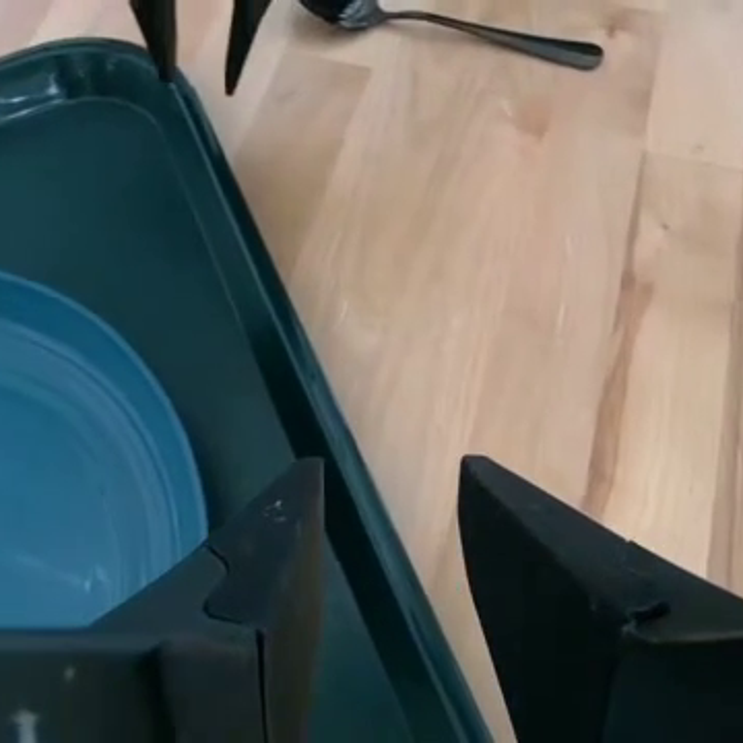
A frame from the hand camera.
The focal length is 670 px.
end effector tip to the dark spoon @ (x=568, y=52) distance: 33.9 centimetres
lateral correction for the tray @ (x=31, y=168): Left
the tray @ (x=31, y=168) depth (from camera): 33.0 centimetres
